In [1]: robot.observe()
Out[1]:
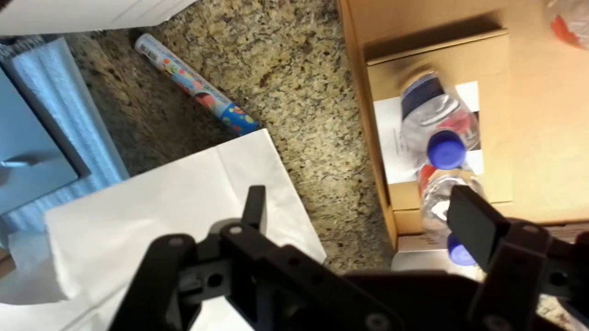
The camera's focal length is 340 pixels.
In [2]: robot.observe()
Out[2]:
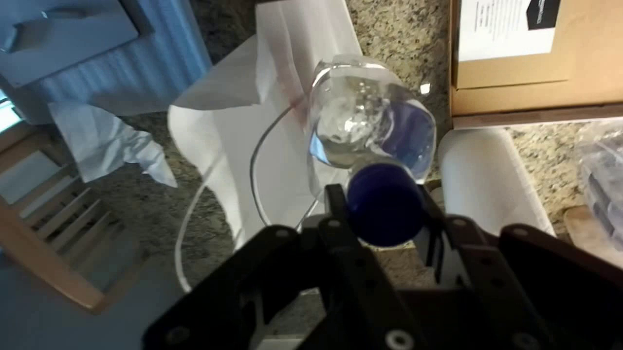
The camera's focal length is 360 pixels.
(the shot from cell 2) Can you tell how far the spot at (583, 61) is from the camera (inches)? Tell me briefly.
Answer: Roughly 22 in from the viewpoint.
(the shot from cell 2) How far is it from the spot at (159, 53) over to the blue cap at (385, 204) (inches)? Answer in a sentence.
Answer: They're about 20 in apart.
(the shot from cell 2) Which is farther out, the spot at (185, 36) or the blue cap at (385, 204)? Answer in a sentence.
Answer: The spot at (185, 36), it's more distant.
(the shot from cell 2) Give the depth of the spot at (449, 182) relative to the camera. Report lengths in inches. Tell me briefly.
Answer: Somewhere near 23 in.
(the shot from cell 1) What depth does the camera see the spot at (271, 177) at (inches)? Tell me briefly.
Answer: 19 in or so.
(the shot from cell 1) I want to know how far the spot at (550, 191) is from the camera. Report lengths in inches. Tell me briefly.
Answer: 18 in.
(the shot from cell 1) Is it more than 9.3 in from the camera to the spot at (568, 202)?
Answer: Yes
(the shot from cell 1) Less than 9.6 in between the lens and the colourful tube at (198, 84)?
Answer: No
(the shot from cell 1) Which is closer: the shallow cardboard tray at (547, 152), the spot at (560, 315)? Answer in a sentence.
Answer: That's the shallow cardboard tray at (547, 152).
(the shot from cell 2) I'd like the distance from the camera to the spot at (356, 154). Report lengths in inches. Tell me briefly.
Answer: 7 in from the camera.
